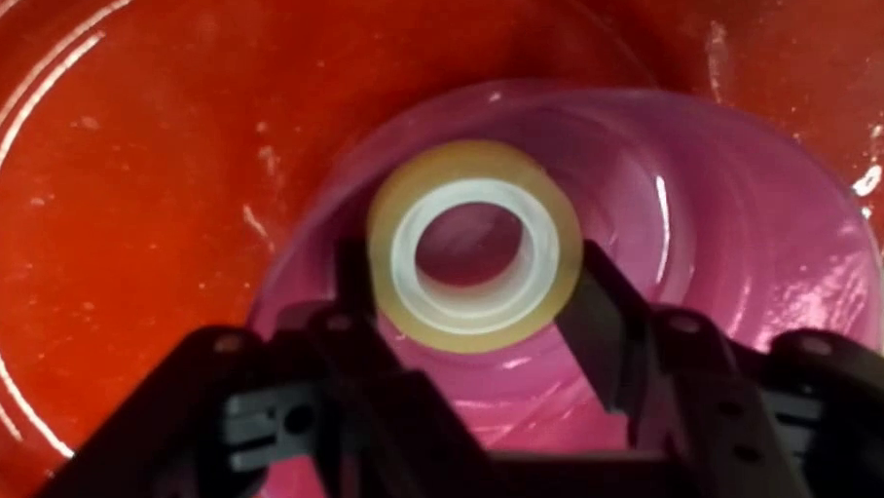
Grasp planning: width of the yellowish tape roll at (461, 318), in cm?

4.6 cm wide.

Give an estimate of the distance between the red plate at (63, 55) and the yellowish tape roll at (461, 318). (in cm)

Close to 10.0 cm.

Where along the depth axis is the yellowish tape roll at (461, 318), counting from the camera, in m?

The camera is 0.159 m from the yellowish tape roll at (461, 318).

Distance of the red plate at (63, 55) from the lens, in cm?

Estimated at 14.2 cm.

